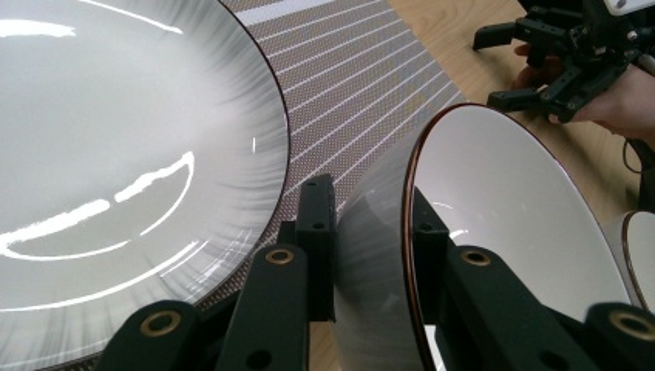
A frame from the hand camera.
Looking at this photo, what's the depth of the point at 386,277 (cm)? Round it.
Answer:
7 centimeters
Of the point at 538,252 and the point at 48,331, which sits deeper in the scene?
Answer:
the point at 538,252
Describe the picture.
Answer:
A black gripper holds the rim of a white bowl beside a large pale plate on a striped placemat, with a hand and another black gripper in the background on a wooden surface.
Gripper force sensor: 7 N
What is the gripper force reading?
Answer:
7 N
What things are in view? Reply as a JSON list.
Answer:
["plate", "bowl", "partly visible white dish", "striped placemat", "wooden surface", "black gripper", "second black gripper", "hand"]
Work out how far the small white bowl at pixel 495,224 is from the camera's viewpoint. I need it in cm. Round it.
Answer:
17 centimeters
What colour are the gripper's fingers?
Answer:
The gripper's fingers are black.
